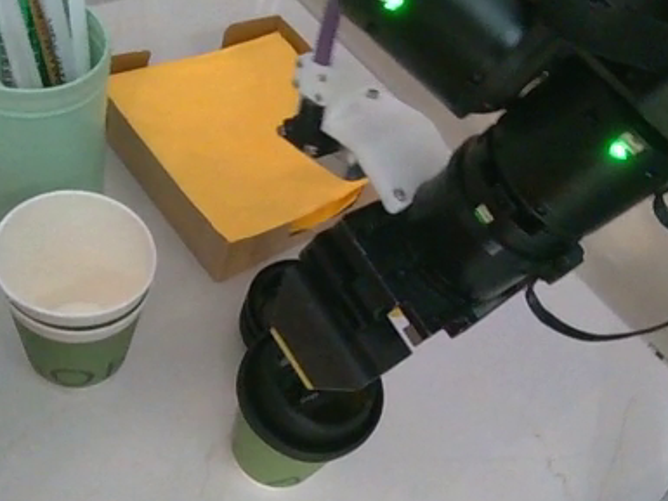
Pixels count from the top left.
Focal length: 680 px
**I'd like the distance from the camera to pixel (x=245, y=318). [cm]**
It's 50.6 cm away.

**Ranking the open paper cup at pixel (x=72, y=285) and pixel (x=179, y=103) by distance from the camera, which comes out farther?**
Pixel (x=179, y=103) is farther.

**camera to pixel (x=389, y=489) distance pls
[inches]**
Around 19.4 in.

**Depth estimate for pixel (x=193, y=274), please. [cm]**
Maybe 55.3 cm.

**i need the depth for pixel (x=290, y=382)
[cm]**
38.1 cm or so.

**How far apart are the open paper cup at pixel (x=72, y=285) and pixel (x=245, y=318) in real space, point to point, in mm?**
Estimated: 122 mm.

